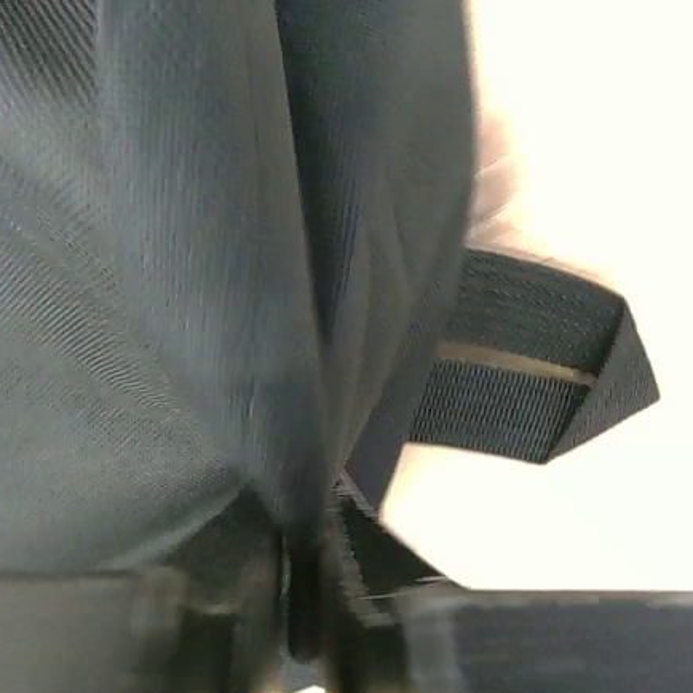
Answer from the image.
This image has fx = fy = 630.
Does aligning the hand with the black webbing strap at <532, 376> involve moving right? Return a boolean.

true

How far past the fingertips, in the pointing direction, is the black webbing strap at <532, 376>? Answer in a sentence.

The gripper's remaining advance to be level with the black webbing strap at <532, 376> is 2.6 cm.

